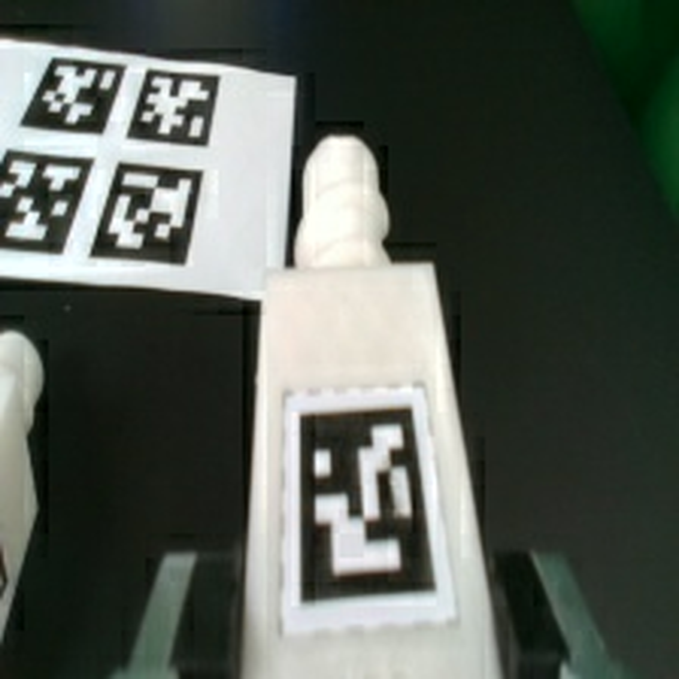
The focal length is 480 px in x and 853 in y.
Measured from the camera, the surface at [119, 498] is 19.3 centimetres away.
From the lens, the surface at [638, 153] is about 34.0 centimetres away.
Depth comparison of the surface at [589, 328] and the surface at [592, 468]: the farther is the surface at [589, 328].
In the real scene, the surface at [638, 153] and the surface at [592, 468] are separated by 18.6 centimetres, point to point.
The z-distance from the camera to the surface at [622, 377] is 24.6 centimetres.
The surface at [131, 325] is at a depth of 23.0 centimetres.
